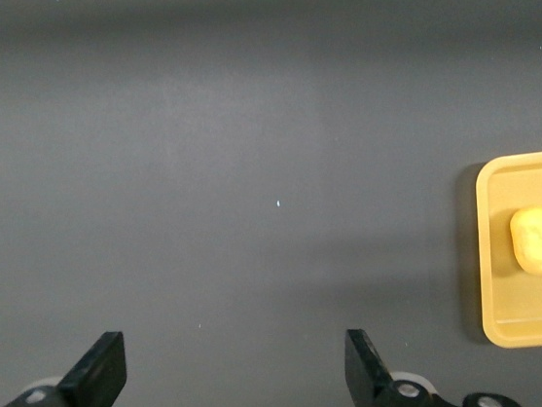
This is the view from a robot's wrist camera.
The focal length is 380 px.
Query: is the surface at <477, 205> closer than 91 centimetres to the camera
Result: yes
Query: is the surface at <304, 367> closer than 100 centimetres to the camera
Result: yes
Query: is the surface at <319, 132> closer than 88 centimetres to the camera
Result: yes
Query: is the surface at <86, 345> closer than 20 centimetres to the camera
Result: no
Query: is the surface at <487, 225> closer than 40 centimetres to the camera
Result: no
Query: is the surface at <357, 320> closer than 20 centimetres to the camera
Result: no
